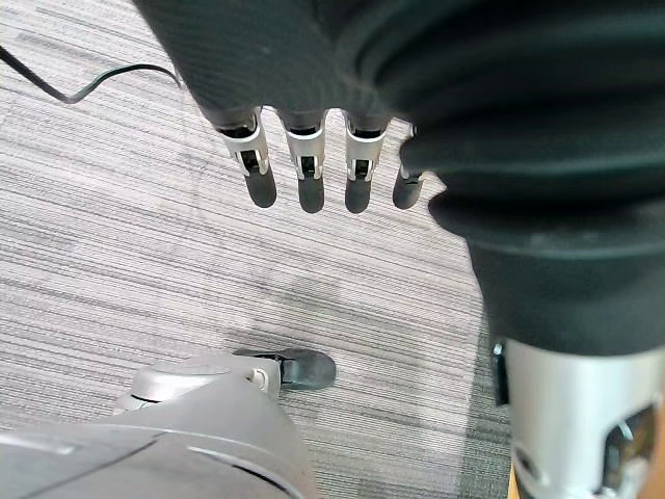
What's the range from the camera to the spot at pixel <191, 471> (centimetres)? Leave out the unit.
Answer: 6.4
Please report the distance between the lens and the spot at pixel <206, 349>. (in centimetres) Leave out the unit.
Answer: 51.4
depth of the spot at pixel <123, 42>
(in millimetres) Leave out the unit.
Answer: 580
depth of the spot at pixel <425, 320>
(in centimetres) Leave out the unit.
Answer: 60.2
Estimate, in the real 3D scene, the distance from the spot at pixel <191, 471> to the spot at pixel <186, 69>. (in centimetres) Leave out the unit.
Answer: 9.1
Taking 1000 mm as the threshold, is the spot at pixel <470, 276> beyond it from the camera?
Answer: No.
